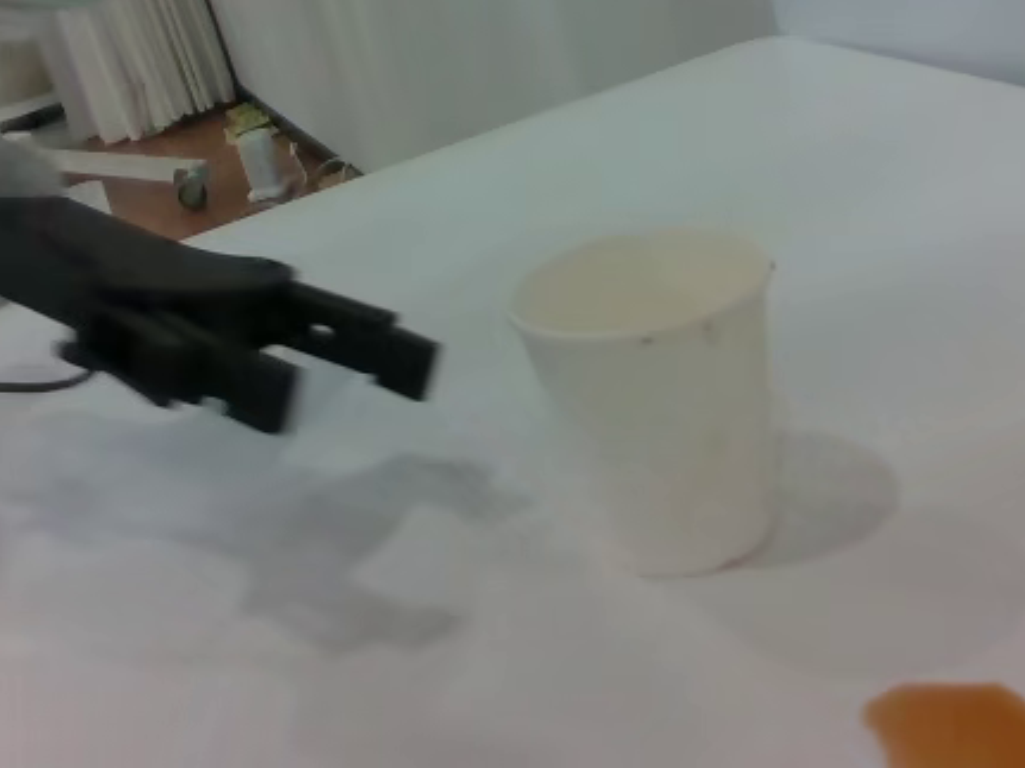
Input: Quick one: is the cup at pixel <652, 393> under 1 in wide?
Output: No.
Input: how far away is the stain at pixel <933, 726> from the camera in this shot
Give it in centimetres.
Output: Approx. 33.6 cm.
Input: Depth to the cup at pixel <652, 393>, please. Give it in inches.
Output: Approx. 14.8 in.
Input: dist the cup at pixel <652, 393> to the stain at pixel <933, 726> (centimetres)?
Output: Approx. 10.1 cm.
